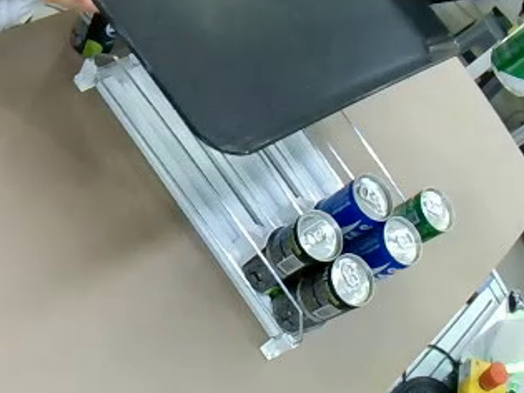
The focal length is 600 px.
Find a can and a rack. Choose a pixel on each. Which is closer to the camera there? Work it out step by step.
Can: at (305, 243), depth ≈ 54.5 cm
Rack: at (235, 198), depth ≈ 67.6 cm
Compare the depths: 54.5 < 67.6
Answer: can
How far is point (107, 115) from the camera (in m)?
0.652
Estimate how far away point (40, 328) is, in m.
0.556
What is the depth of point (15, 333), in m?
0.546
